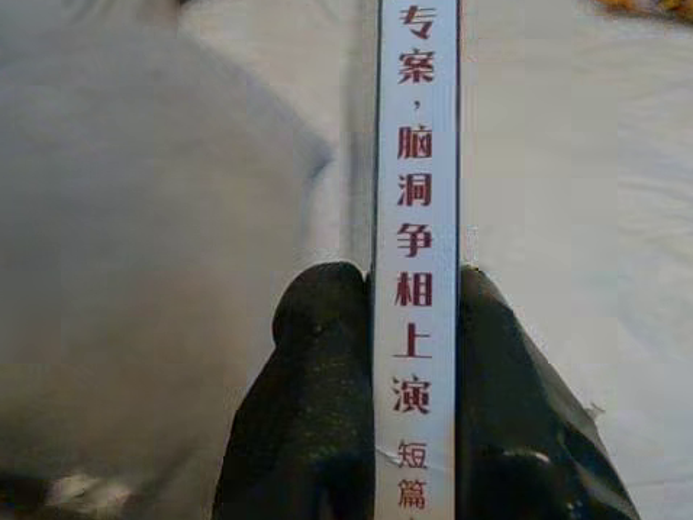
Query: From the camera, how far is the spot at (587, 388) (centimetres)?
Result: 34.9 centimetres
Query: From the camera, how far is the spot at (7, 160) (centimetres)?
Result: 24.5 centimetres
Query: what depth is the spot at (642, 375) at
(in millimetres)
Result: 353 millimetres
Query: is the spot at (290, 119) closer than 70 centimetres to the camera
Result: yes
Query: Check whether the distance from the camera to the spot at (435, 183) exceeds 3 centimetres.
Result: yes
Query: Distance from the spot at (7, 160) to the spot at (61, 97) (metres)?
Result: 0.056 metres
